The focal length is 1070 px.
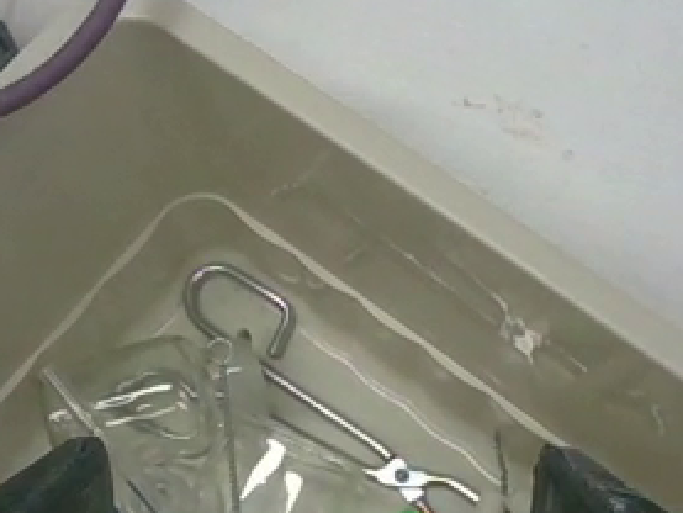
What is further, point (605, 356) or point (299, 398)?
point (299, 398)

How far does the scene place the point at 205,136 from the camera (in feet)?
1.241

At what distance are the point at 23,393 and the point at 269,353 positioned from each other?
9.8 centimetres

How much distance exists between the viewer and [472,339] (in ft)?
1.184

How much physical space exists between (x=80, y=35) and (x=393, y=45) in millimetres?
196

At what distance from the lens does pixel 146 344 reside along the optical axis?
43.2 cm

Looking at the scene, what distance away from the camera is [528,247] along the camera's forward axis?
0.297 m

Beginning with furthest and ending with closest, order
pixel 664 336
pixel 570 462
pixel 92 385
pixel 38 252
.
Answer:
pixel 92 385, pixel 38 252, pixel 664 336, pixel 570 462

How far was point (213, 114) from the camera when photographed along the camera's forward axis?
0.361 m

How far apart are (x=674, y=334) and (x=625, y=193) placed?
0.562 feet

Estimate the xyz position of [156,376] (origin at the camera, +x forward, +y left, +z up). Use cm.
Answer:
(43.2, 7.5, -4.9)

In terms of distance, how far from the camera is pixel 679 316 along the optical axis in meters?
0.423

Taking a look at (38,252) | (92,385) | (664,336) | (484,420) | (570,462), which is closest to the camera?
(570,462)

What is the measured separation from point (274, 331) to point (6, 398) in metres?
0.109

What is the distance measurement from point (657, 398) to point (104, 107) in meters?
0.194

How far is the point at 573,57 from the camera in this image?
1.558 feet

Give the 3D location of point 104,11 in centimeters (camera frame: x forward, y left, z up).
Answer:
(32.0, 6.9, 7.2)

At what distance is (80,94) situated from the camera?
1.108 feet

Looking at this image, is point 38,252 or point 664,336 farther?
point 38,252

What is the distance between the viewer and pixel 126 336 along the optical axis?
440mm

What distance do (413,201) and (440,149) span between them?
16.0 cm

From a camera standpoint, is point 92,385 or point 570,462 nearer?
point 570,462

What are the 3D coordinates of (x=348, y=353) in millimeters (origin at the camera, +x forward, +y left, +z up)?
(432, -3, -40)
